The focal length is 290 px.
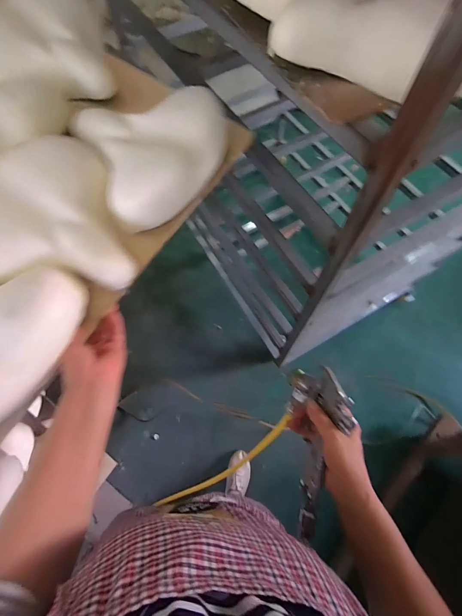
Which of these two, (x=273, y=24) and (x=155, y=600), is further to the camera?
(x=273, y=24)

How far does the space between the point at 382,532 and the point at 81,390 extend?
0.39m

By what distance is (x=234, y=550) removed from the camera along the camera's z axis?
0.833 feet

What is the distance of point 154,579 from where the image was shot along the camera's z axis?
0.21 meters

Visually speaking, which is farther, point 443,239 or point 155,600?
point 443,239

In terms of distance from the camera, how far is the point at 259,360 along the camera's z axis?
4.390 ft

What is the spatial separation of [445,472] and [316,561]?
3.522ft

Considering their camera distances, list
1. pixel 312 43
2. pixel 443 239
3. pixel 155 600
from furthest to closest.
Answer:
pixel 443 239, pixel 312 43, pixel 155 600

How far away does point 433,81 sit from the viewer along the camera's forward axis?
0.25 meters

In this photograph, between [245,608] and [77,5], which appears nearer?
[245,608]

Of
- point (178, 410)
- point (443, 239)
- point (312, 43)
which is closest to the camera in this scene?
point (312, 43)

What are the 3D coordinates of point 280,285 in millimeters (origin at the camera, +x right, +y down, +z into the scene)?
(142, -64, 842)

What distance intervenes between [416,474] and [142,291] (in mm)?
1315

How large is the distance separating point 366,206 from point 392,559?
0.41 m

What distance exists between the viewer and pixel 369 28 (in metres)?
0.31

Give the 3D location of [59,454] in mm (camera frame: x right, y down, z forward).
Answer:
(-188, 161, 321)

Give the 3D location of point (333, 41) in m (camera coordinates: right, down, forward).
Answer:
(0.116, -0.300, 0.330)

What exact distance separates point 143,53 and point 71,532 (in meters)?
1.28

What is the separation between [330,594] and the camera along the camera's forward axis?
0.805ft

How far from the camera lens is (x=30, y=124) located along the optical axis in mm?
451

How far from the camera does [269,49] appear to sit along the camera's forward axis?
354 millimetres

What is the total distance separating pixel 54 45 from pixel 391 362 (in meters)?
1.61

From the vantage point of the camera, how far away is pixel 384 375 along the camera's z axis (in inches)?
56.35
